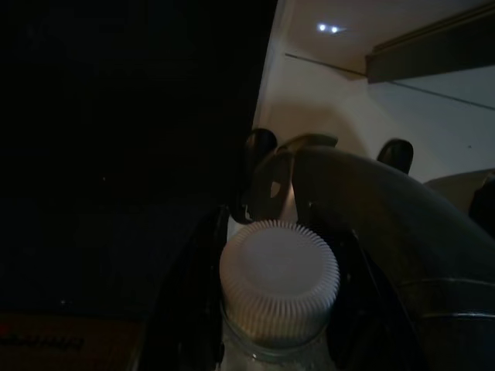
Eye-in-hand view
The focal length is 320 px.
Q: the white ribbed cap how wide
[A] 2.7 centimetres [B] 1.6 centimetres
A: [A]
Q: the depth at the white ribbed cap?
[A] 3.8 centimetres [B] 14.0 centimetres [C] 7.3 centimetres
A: [C]
